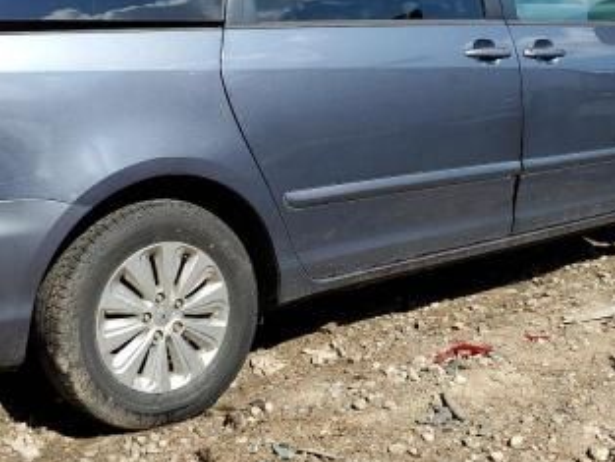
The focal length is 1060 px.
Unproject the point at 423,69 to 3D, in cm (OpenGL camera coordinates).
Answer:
(43, 61, -398)

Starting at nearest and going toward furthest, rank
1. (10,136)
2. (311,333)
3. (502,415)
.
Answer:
(10,136)
(502,415)
(311,333)

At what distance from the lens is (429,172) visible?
4.06 metres

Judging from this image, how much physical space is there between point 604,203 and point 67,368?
8.66 feet

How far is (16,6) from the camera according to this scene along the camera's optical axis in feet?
10.2

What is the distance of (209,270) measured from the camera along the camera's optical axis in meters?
3.56

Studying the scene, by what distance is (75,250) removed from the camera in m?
3.26

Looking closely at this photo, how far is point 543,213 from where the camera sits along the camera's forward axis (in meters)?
4.57

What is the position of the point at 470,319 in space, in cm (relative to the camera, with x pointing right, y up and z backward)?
(69, -37, -458)

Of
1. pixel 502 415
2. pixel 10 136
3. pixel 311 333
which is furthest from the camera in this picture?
pixel 311 333

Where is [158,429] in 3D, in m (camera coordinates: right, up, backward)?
(-0.50, -0.66, -3.59)

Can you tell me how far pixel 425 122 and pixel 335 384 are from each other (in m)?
1.03

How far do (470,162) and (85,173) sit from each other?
1655mm

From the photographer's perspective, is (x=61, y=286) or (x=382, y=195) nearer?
(x=61, y=286)

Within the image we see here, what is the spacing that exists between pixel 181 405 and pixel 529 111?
1866 mm

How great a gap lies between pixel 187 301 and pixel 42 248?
573 mm

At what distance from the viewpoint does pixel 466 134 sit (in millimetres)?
4137

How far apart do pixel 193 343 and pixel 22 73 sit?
1.09 m

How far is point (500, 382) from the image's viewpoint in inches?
155

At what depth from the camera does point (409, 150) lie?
156 inches

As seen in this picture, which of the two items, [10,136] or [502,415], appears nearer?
[10,136]

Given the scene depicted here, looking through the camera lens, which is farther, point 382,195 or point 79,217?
point 382,195

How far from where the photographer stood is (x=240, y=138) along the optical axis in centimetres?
351
